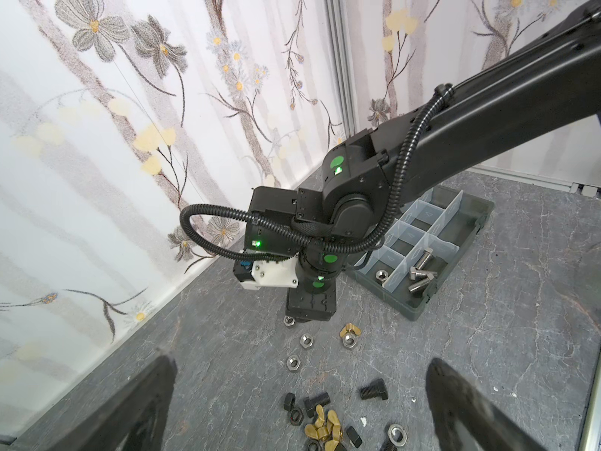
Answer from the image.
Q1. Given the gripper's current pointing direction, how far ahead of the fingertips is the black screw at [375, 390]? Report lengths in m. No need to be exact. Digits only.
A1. 0.17

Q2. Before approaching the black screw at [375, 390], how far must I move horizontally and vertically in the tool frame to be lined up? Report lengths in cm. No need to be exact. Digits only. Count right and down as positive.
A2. 12, 30

